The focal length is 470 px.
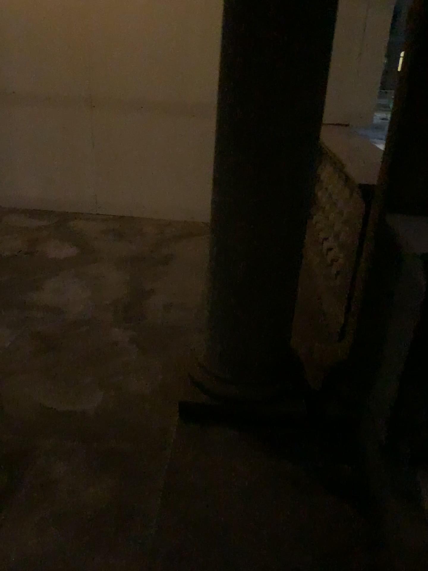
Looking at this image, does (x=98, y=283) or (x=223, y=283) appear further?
(x=98, y=283)

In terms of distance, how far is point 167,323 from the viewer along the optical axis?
291cm

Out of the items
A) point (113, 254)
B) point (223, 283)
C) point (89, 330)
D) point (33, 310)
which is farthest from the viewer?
point (113, 254)

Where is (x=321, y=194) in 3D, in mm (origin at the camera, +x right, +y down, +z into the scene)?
(885, -699, 3879)

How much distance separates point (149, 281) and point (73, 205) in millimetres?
1884

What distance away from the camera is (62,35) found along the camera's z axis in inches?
167

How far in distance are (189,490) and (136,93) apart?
145 inches

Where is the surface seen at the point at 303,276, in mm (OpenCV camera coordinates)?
(628, -19, 3297)

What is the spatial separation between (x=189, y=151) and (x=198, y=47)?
91 cm

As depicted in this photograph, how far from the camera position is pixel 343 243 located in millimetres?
3426

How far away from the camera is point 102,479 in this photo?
1800mm

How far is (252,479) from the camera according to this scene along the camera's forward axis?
72.3 inches

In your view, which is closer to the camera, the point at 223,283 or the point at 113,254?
the point at 223,283

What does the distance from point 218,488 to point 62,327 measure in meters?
1.46

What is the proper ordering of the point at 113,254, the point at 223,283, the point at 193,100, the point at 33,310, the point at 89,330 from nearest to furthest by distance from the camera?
the point at 223,283 → the point at 89,330 → the point at 33,310 → the point at 113,254 → the point at 193,100

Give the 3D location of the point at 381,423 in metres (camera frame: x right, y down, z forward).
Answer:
(0.65, 0.56, 1.84)

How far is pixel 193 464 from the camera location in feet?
6.21

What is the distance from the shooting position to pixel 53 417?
2104 mm

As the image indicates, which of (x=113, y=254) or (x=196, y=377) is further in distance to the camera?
(x=113, y=254)

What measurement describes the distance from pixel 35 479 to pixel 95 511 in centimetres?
28

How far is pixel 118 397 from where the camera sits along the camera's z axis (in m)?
2.25

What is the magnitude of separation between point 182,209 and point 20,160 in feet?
5.56

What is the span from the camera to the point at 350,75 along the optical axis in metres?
4.11
